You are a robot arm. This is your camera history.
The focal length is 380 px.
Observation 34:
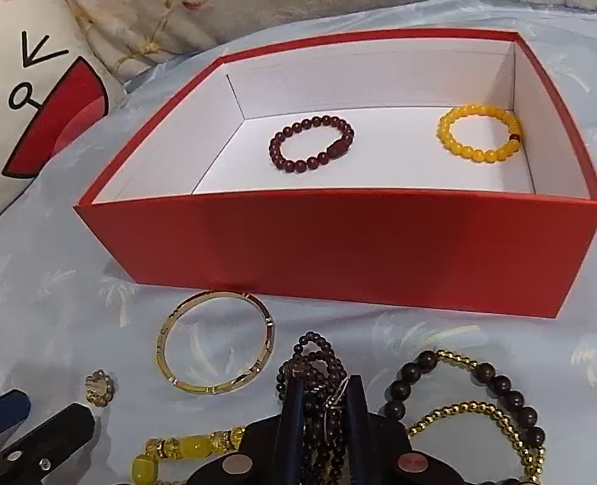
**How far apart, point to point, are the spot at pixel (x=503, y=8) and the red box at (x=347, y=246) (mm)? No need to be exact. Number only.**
398

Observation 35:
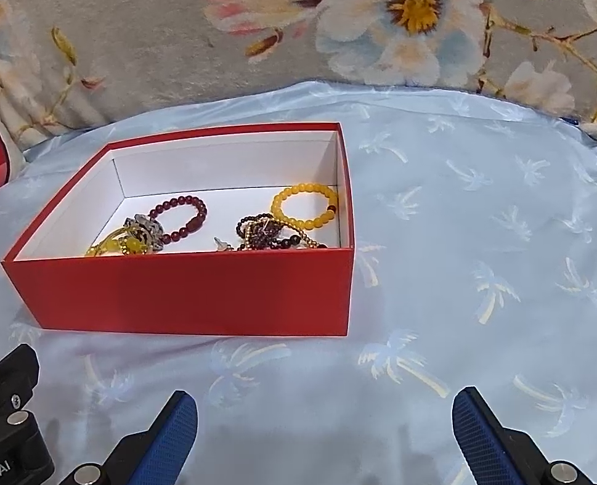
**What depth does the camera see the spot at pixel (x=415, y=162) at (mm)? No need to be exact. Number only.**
374

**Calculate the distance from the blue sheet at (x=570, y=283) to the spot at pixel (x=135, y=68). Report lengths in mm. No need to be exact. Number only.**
573

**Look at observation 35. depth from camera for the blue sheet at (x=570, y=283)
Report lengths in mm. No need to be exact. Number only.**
244

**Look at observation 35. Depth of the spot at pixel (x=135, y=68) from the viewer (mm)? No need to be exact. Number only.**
471

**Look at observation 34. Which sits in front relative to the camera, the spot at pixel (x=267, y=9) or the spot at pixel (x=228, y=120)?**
spot at pixel (x=228, y=120)

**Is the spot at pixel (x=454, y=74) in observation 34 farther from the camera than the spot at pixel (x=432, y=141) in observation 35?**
no

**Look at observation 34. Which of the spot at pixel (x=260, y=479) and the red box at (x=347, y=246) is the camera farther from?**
red box at (x=347, y=246)

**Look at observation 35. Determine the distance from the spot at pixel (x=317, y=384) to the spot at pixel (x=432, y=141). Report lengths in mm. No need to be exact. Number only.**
311

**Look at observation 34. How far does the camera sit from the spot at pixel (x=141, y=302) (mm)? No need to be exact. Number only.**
204

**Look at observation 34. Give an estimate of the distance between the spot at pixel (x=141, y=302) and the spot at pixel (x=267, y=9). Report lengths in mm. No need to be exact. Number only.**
403

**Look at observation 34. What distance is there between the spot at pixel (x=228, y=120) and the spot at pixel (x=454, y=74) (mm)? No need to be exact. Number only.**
180

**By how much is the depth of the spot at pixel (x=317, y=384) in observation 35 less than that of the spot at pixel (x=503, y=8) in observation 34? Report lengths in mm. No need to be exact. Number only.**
138

